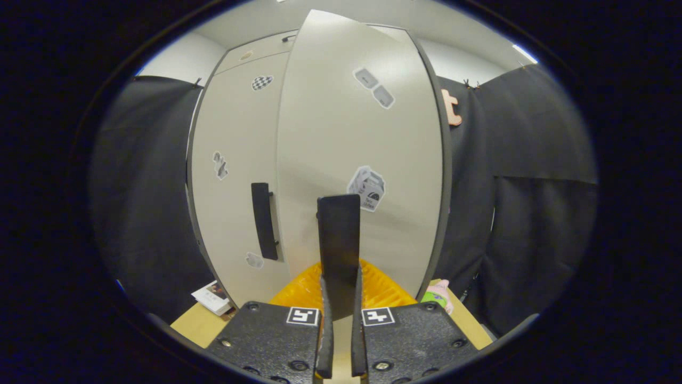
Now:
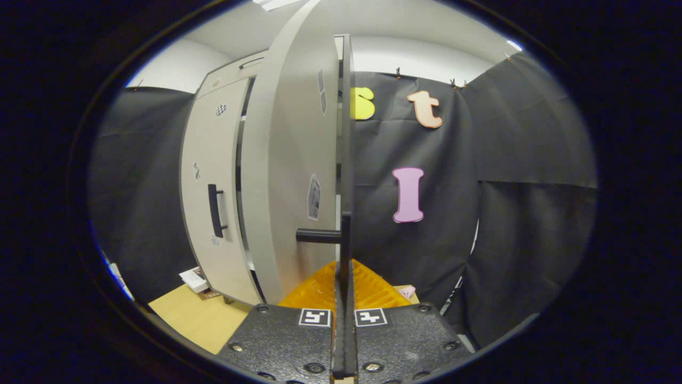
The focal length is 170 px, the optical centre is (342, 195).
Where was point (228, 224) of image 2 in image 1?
[279, 237]
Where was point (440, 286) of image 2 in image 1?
[462, 277]
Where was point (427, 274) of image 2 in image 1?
[449, 267]
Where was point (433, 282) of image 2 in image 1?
[455, 274]
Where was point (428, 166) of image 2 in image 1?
[451, 161]
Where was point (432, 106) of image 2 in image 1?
[453, 105]
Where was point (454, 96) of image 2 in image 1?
[469, 95]
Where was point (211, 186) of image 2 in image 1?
[257, 186]
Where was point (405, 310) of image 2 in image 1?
on the gripper
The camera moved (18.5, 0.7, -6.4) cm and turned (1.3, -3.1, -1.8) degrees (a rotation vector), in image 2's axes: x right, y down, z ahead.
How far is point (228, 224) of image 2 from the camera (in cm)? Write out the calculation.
Same point in image 1: (279, 237)
Lens distortion: too large to triangulate
Estimated depth ≈ 34.9 cm
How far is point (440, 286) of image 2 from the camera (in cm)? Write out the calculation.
Same point in image 1: (462, 277)
Lens distortion: too large to triangulate
Estimated depth ≈ 84.2 cm
